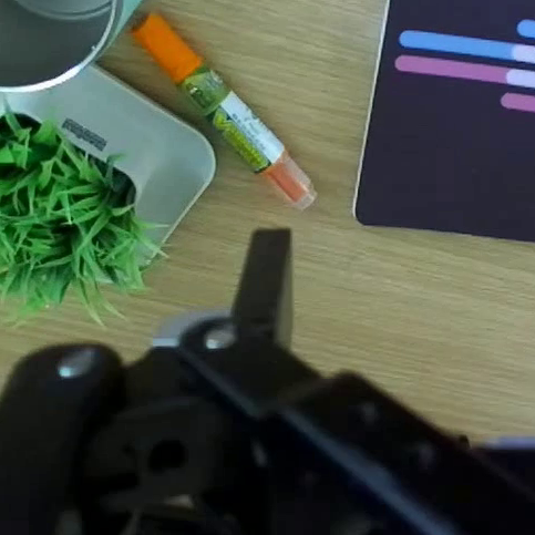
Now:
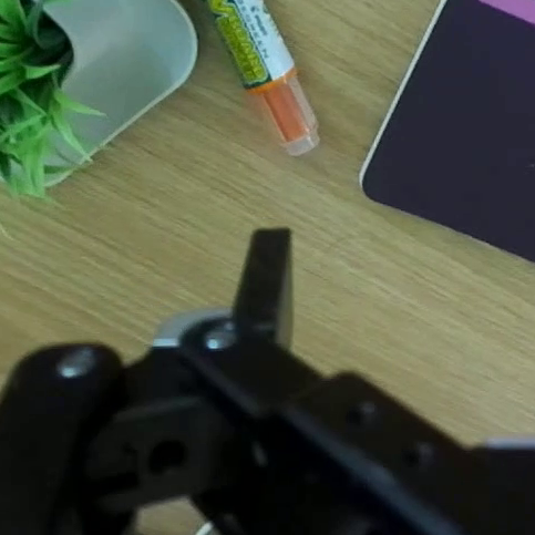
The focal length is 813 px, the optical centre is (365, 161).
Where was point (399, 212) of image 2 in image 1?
[388, 228]
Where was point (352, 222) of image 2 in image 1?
[357, 243]
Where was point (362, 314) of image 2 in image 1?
[385, 306]
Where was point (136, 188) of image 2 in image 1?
[198, 261]
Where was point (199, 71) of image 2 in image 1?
[219, 167]
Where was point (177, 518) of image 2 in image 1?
hidden
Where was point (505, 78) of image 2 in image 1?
[435, 116]
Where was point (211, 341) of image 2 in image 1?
on the gripper
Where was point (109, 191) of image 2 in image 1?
[179, 268]
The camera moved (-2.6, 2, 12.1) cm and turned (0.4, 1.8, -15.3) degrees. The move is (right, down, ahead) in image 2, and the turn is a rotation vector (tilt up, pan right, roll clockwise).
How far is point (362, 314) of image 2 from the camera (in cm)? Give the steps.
In image 1: (385, 306)
Lens distortion: small
Corrected for the turn = (385, 306) rotated by (-0.4, -1.8, 15.3) degrees = (320, 309)
Parallax in x = 320 - 362 = -42 px
Pixels from centre = 320 - 365 = -45 px
Depth = (focal length * move right - pixels from centre * move ahead) / parallax = (813 * (-2.6) - (-45) * 12.1) / (-42) = (-2113.8 - (-544.5)) / (-42) = -1569.3 / (-42) = 37.4 cm
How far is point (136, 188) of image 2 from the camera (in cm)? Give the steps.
In image 1: (198, 261)
Lens distortion: small
Corrected for the turn = (198, 261) rotated by (-0.4, -1.8, 15.3) degrees = (150, 216)
Parallax in y = 216 - 188 = 28 px
Pixels from centre = 216 - 161 = 55 px
Depth = (focal length * move down - pixels from centre * move ahead) / parallax = (813 * 2 - 55 * 12.1) / 28 = (1626 - 665.5) / 28 = 960.5 / 28 = 34.3 cm
